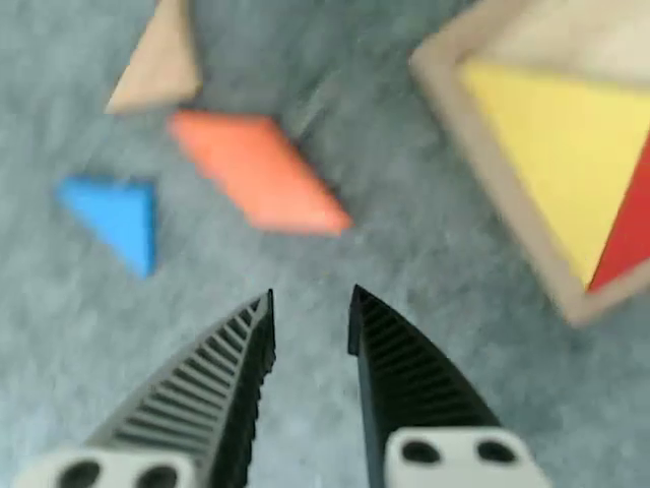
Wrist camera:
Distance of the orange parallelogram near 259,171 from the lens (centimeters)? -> About 16.7 centimeters.
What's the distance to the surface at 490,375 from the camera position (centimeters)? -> About 19.8 centimeters.
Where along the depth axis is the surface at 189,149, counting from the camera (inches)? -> About 6.6 inches.
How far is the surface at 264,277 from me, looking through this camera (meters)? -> About 0.183 meters.
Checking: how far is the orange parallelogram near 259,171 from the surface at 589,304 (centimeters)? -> About 13.3 centimeters.
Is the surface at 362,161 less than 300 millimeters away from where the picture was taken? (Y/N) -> Y.
